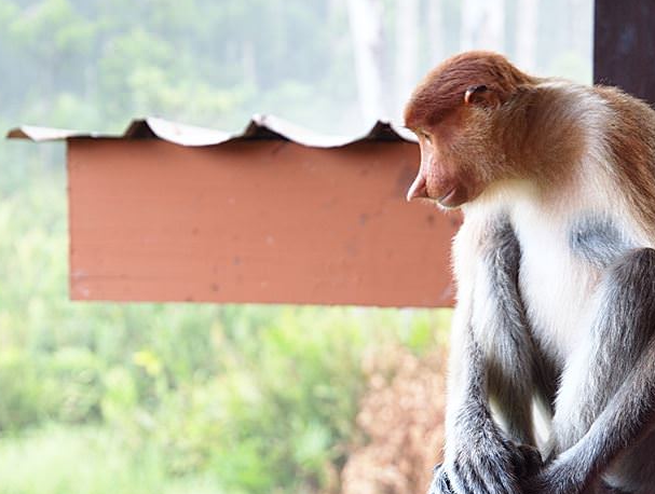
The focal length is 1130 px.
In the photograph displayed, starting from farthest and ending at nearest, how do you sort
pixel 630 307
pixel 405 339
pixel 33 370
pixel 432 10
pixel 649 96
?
1. pixel 432 10
2. pixel 33 370
3. pixel 405 339
4. pixel 649 96
5. pixel 630 307

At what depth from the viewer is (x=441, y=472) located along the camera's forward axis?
311cm

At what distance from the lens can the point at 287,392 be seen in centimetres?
1106

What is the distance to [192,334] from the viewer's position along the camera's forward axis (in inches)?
502

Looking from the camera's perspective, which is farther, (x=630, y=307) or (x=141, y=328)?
(x=141, y=328)

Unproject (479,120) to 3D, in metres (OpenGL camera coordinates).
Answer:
(0.39, 0.33, -2.93)

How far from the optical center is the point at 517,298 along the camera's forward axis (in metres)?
3.21

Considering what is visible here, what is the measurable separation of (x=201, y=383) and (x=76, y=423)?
60.0 inches

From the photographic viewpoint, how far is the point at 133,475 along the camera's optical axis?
11564 mm

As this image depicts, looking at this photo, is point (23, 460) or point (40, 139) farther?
point (23, 460)

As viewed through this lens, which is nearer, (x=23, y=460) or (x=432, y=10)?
(x=23, y=460)

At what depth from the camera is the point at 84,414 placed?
41.5 ft

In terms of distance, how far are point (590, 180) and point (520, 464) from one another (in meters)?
0.77

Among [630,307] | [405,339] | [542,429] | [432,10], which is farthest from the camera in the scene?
[432,10]

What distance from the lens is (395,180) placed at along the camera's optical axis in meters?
4.02

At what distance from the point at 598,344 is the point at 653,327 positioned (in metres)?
0.14

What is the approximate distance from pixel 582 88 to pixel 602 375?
78 centimetres

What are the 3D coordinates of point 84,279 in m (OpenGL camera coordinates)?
(-0.93, -0.13, -4.36)

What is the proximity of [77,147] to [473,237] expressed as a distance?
5.69 ft

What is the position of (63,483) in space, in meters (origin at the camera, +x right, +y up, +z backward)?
(-2.71, -2.43, -11.68)

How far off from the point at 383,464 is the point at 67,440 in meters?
4.08

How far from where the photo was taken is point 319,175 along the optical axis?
13.4 feet

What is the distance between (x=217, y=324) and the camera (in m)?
12.5
